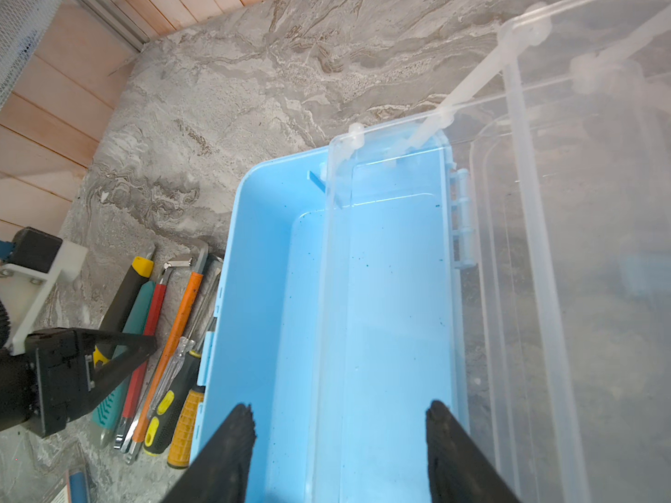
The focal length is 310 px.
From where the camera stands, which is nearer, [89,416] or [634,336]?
[634,336]

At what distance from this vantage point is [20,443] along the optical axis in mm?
391

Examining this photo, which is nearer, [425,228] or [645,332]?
[645,332]

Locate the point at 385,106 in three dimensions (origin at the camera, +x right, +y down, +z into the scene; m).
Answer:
(0.046, -0.128, 0.288)

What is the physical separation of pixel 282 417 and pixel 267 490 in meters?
0.046

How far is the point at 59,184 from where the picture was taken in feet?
1.873

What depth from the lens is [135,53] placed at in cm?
63.3

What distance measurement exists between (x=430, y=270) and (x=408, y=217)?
0.145ft

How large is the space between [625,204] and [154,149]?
0.533m

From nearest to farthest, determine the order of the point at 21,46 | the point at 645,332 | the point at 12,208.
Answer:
the point at 645,332 < the point at 21,46 < the point at 12,208

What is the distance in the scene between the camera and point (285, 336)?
26.2 cm

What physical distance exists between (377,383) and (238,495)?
150 millimetres

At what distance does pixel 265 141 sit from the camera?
350mm

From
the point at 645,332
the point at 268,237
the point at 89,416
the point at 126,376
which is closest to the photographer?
the point at 645,332

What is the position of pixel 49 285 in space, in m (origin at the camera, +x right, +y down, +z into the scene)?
(-0.238, 0.026, 0.255)

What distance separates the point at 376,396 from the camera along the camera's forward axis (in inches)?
8.50

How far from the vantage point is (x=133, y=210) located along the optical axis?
0.433 metres

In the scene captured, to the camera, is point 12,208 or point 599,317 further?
point 12,208

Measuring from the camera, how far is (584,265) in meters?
0.187

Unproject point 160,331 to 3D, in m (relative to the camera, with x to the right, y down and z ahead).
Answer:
(-0.191, 0.081, 0.339)

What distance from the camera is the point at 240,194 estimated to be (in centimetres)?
23.4

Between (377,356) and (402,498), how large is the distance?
7.9 centimetres

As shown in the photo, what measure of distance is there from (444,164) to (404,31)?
20.8 cm
